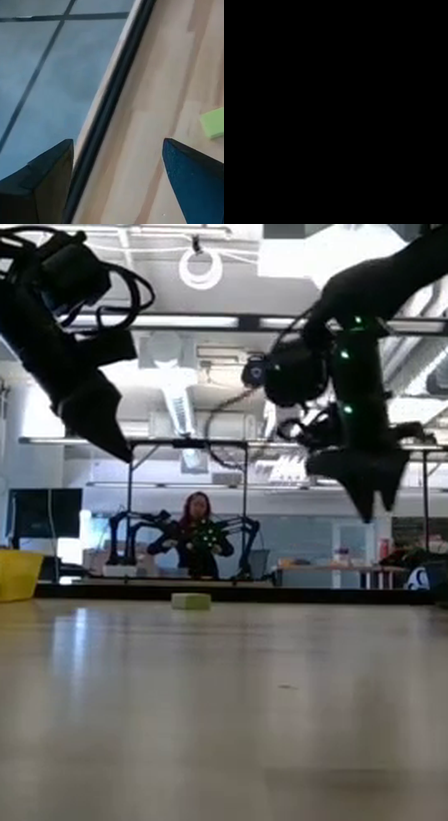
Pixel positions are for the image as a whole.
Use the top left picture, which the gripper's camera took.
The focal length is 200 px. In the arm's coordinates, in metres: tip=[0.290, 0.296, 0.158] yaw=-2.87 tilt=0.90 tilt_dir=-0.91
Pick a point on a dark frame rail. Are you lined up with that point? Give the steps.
Dark frame rail: pixel (114, 106)
Spot straight below the gripper: (171, 185)
Gap right in the image: about -0.069 m
Gap up in the image: about 0.124 m
Image right, in the arm's axes = (cos(yaw), sin(yaw)) = (cos(-2.87), sin(-2.87)) = (-0.963, -0.268)
Image up, in the arm's axes = (-sin(yaw), cos(yaw)) = (0.268, -0.963)
Move = gap right * image right + gap up * image up = -0.069 * (-0.963, -0.268) + 0.124 * (0.268, -0.963) = (0.100, -0.101) m
Target = tip + move = (0.290, 0.296) + (0.100, -0.101) = (0.390, 0.195) m
Distance to move = sqrt(0.100^2 + (-0.101)^2) = 0.142 m
Lined up (within 0.02 m)? 0.142 >= 0.02, so no
